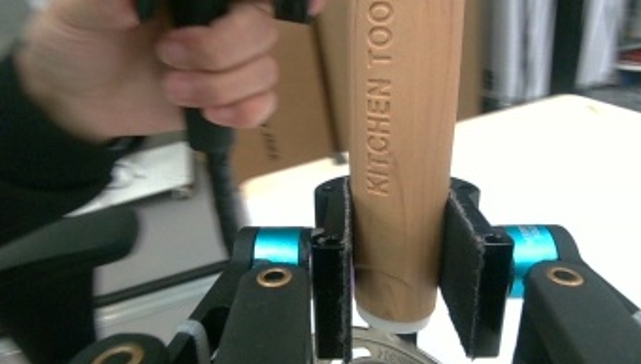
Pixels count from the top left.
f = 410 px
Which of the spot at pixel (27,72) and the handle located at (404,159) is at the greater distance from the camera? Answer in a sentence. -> Of the spot at pixel (27,72) and the handle located at (404,159), the one with the larger depth is the spot at pixel (27,72).
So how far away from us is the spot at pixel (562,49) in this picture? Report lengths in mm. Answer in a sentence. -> Measured from the camera, the spot at pixel (562,49) is 1277 mm away.
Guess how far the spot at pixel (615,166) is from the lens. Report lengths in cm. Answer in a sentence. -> Looking through the camera, the spot at pixel (615,166) is about 44 cm away.
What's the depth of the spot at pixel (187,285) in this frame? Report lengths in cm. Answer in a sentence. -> The spot at pixel (187,285) lies at roughly 147 cm from the camera.
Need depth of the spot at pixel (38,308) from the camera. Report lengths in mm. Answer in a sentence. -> Seen from the camera, the spot at pixel (38,308) lies at a depth of 391 mm.
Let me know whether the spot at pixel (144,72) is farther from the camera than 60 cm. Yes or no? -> No.
